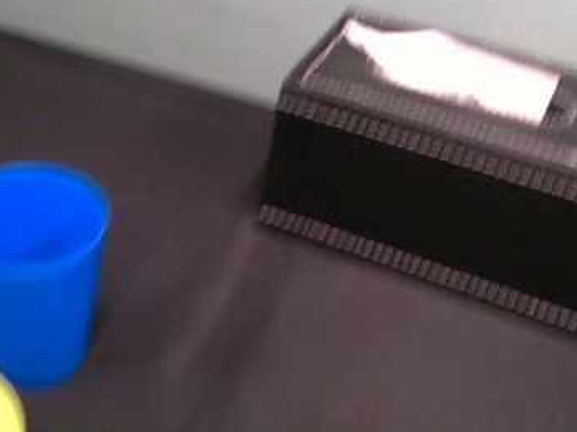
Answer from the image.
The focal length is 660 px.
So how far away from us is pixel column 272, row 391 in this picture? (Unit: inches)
11.8 in
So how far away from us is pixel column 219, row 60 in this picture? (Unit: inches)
31.6 in
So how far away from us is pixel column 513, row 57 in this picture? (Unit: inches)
15.8 in
